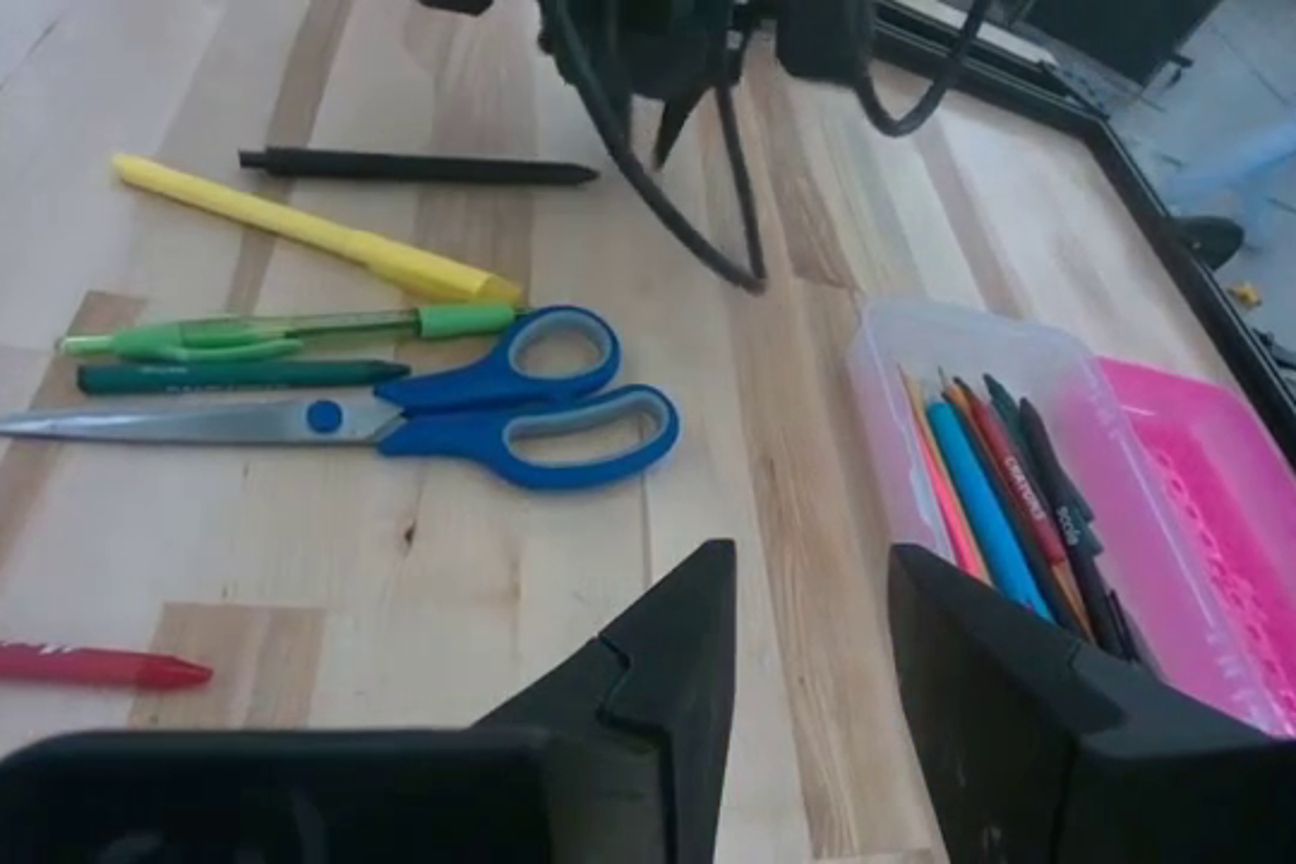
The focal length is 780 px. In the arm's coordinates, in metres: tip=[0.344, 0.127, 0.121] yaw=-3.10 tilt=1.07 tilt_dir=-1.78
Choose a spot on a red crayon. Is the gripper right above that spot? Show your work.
Red crayon: at (70, 666)
Spot straight below the gripper: (564, 790)
Offset right in the picture ≈ -0.119 m
Offset up in the picture ≈ 0.015 m
Picture right, in the arm's axes = (cos(yaw), sin(yaw)) = (cos(-3.10), sin(-3.10)) = (-0.999, -0.042)
Picture up, in the arm's axes = (-sin(yaw), cos(yaw)) = (0.042, -0.999)
Move = offset right × picture right + offset up × picture up = -0.119 × (-0.999, -0.042) + 0.015 × (0.042, -0.999) = (0.120, -0.010) m
Target = tip + move = (0.344, 0.127) + (0.120, -0.010) = (0.464, 0.117) m
Distance to move = √(0.120² + (-0.010)²) = 0.120 m
Lined up (within 0.02 m)? 0.120 ≥ 0.02, so no
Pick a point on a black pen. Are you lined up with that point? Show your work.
Black pen: at (416, 166)
Spot straight below the gripper: (564, 790)
Offset right in the picture ≈ -0.095 m
Offset up in the picture ≈ 0.229 m
Picture right, in the arm's axes = (cos(yaw), sin(yaw)) = (cos(-3.10), sin(-3.10)) = (-0.999, -0.042)
Picture up, in the arm's axes = (-sin(yaw), cos(yaw)) = (0.042, -0.999)
Move = offset right × picture right + offset up × picture up = -0.095 × (-0.999, -0.042) + 0.229 × (0.042, -0.999) = (0.105, -0.225) m
Target = tip + move = (0.344, 0.127) + (0.105, -0.225) = (0.449, -0.098) m
Distance to move = √(0.105² + (-0.225)²) = 0.248 m
Lined up (within 0.02 m)? 0.248 ≥ 0.02, so no
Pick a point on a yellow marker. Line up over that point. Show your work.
Yellow marker: at (308, 229)
Spot straight below the gripper: (564, 790)
Offset right in the picture ≈ -0.118 m
Offset up in the picture ≈ 0.174 m
Picture right, in the arm's axes = (cos(yaw), sin(yaw)) = (cos(-3.10), sin(-3.10)) = (-0.999, -0.042)
Picture up, in the arm's axes = (-sin(yaw), cos(yaw)) = (0.042, -0.999)
Move = offset right × picture right + offset up × picture up = -0.118 × (-0.999, -0.042) + 0.174 × (0.042, -0.999) = (0.125, -0.169) m
Target = tip + move = (0.344, 0.127) + (0.125, -0.169) = (0.469, -0.042) m
Distance to move = √(0.125² + (-0.169)²) = 0.210 m
Lined up before the move (within 0.02 m)? 0.210 ≥ 0.02, so no
